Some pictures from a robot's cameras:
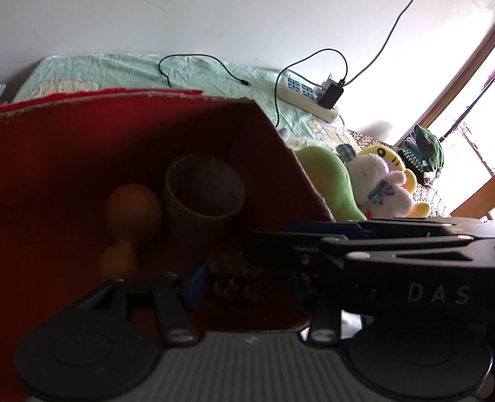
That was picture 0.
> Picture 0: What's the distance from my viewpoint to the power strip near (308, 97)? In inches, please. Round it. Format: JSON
{"result_in": 22}
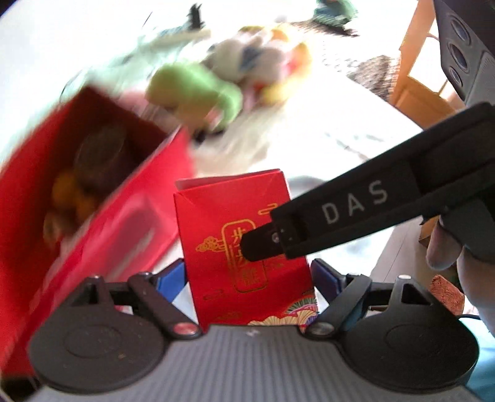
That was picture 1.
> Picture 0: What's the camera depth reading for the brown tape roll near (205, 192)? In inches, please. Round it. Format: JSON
{"result_in": 11}
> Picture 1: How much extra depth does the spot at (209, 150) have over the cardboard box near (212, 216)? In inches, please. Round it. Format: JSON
{"result_in": 7}
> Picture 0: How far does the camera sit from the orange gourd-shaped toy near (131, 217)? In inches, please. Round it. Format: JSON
{"result_in": 8}
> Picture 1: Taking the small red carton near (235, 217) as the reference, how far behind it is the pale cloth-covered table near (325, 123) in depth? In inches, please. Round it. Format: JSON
{"result_in": 8}
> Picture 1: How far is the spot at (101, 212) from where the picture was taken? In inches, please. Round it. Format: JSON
{"result_in": 5}
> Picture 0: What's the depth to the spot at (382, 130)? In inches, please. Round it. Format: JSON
{"result_in": 44}
